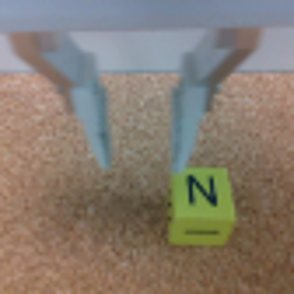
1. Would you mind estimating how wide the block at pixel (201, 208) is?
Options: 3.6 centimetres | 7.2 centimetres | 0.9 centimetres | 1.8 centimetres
3.6 centimetres
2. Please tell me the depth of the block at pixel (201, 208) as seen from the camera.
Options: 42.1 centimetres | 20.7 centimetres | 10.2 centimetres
20.7 centimetres
